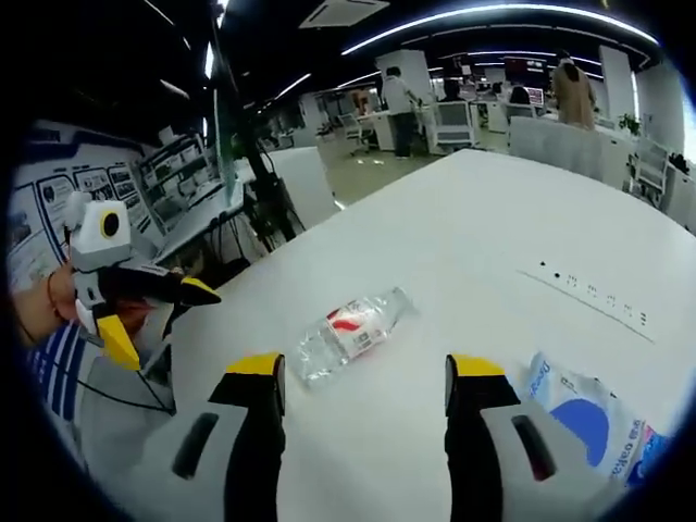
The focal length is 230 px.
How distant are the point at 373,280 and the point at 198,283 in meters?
0.257

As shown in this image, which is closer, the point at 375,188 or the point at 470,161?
the point at 470,161

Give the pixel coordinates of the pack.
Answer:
(593,419)

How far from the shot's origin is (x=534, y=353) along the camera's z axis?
191mm

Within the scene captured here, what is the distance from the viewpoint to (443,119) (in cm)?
222.5

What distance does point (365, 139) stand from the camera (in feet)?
13.900

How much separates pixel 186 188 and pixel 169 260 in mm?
4212

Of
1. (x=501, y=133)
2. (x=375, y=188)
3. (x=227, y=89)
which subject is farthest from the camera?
(x=501, y=133)

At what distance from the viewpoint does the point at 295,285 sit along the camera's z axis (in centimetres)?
40.2

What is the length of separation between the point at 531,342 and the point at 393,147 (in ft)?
13.371

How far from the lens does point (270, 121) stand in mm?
4160

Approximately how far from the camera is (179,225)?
1.627 feet

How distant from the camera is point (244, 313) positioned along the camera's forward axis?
37.1cm

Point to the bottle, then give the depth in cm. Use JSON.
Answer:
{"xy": [350, 333], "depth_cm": 23.5}

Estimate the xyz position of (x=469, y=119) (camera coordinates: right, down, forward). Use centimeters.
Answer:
(119.3, -148.2, 199.9)

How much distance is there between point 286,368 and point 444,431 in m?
0.209

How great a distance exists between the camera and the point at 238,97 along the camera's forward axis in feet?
1.346

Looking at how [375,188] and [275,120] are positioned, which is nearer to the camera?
[375,188]

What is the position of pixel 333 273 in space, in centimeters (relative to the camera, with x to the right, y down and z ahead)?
(-4.8, 3.5, 40.3)
